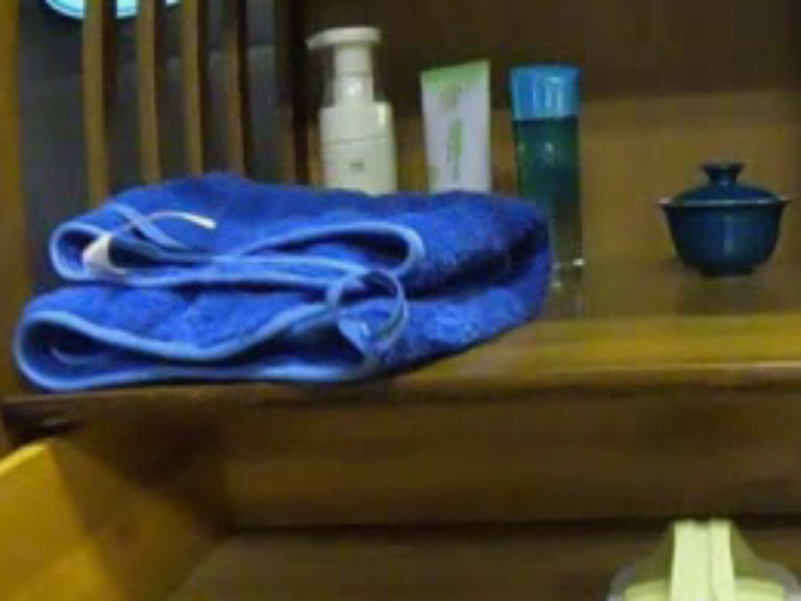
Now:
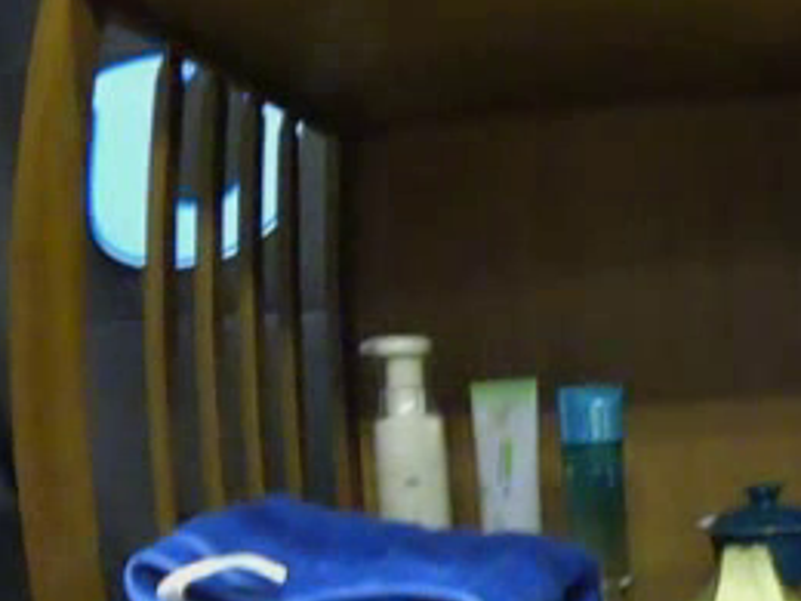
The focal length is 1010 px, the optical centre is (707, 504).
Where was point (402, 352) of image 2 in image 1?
[350, 42]
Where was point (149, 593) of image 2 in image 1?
[74, 260]
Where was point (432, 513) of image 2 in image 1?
[377, 187]
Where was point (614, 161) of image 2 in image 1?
out of view
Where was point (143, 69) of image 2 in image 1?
out of view
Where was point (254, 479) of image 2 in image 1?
[194, 177]
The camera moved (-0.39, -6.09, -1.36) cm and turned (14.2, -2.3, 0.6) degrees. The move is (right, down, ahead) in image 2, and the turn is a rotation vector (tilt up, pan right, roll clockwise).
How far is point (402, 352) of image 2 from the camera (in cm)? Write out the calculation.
Match in image 1: (350, 42)
Lens distortion: too large to triangulate
Estimated depth ≈ 56.8 cm
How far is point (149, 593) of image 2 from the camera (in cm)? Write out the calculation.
Match in image 1: (74, 260)
Lens distortion: too large to triangulate
Estimated depth ≈ 36.4 cm
